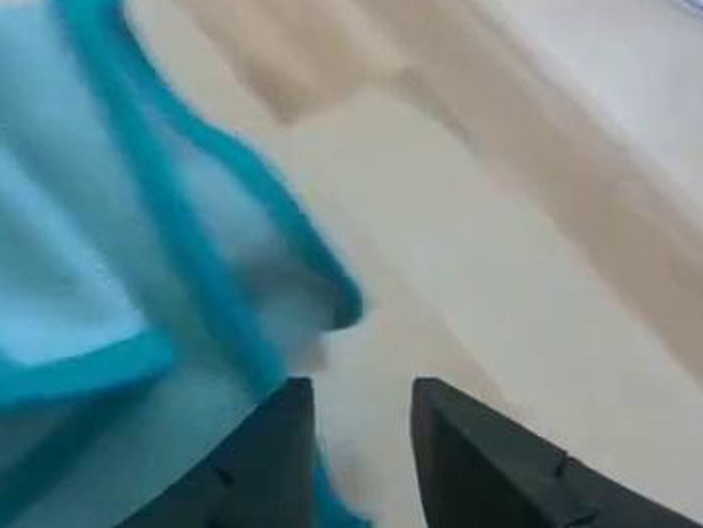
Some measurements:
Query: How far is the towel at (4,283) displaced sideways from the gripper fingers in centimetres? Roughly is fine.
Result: left 6 cm
